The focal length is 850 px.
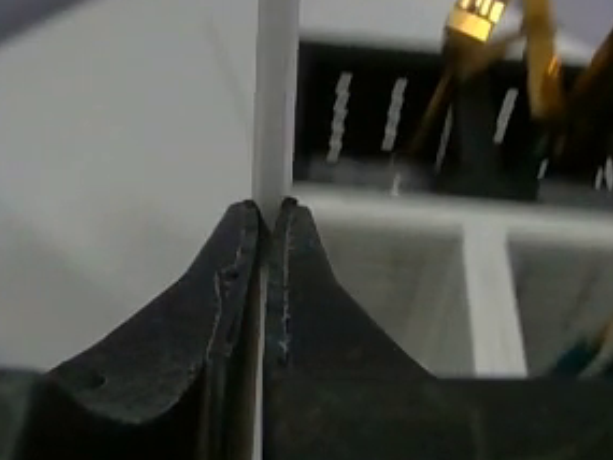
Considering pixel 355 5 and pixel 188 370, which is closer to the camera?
pixel 188 370

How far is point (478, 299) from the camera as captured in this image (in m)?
0.342

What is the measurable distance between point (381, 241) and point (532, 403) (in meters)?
0.329

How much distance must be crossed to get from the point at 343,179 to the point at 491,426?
34.5 cm

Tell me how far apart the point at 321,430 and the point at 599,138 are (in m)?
0.429

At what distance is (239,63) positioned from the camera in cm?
62.1

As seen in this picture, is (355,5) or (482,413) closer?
(482,413)

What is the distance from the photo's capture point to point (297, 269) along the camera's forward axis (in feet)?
0.367

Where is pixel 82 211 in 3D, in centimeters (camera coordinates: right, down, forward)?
(-13.8, -1.2, 52.3)

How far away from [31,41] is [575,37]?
424mm

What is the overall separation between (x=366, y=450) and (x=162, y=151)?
53.8 cm

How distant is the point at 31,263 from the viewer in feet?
1.631

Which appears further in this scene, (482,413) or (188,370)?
(188,370)

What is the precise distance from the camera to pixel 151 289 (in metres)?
0.491

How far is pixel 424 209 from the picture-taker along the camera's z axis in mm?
367

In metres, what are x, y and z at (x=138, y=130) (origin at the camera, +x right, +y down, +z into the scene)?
(-0.114, -0.068, 0.569)

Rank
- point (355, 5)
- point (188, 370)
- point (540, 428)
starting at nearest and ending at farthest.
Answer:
point (540, 428) → point (188, 370) → point (355, 5)

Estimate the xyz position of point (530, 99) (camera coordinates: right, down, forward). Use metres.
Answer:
(0.117, -0.068, 0.439)

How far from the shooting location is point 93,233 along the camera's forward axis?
513mm

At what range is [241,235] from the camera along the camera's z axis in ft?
0.416

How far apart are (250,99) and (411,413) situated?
57.1 centimetres

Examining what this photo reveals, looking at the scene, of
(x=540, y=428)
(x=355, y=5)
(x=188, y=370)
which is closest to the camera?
(x=540, y=428)

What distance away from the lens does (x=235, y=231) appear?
0.130m
